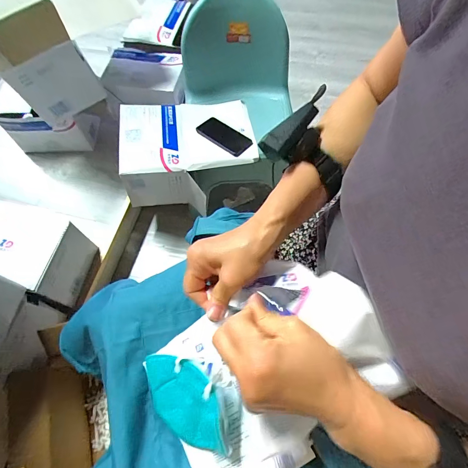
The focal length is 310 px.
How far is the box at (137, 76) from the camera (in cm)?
99.6
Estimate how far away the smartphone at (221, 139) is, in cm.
87.7
